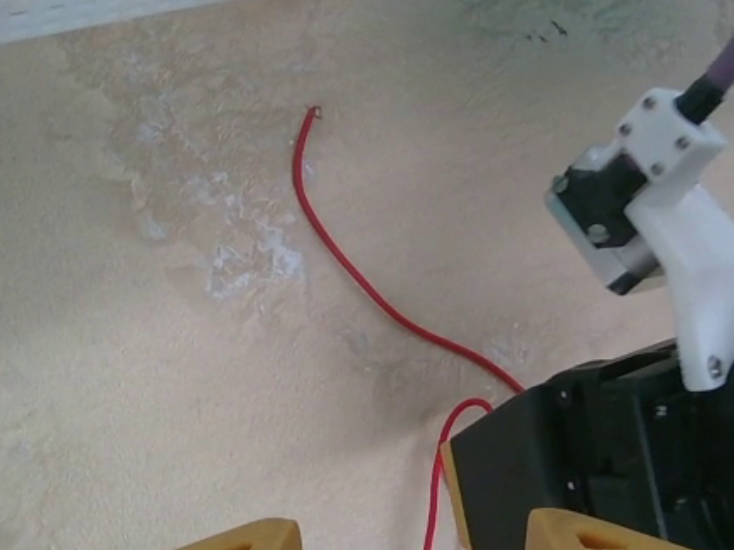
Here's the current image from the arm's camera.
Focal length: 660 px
Question: is the spot at [564, 167] more distant from the lens than the spot at [71, 5]
Answer: yep

Question: How far away does the spot at [279, 370] sit from the point where this was shot? (in inches) Digits only.
Answer: 10.3

Question: Please compute the straight-line distance between the spot at [564, 167] and the spot at [512, 520]. (in inches) Digits only.
Answer: 8.5

Question: At what distance from the camera does the spot at [532, 280] appear? (in inches) Digits only.
Answer: 12.6

